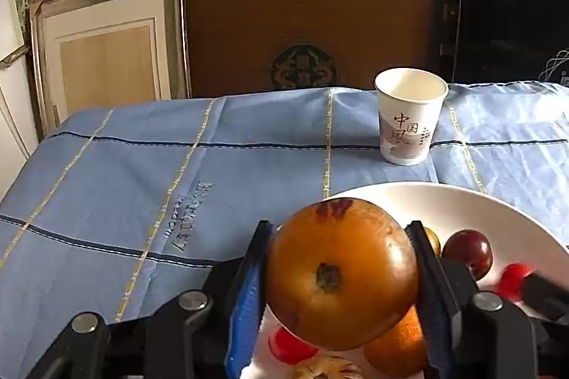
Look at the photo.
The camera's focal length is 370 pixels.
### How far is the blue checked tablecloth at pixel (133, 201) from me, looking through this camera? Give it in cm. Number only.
33.5

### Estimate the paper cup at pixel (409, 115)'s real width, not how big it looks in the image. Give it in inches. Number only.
2.4

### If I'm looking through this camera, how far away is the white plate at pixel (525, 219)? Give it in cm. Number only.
27.5

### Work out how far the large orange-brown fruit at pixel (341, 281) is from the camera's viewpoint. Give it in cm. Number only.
8.9

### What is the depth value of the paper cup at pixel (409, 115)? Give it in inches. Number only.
13.7

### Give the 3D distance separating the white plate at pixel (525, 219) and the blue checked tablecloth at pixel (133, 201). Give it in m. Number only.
0.369

